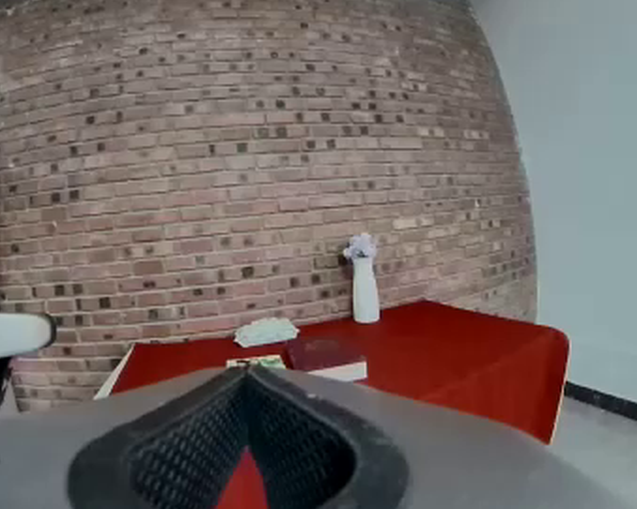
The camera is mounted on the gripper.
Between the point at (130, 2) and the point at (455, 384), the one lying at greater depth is the point at (130, 2).
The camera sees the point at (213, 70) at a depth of 934 millimetres.
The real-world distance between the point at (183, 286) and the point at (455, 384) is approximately 859 millimetres.
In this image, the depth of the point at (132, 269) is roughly 858 millimetres.
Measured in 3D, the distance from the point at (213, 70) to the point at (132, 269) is 844 millimetres.
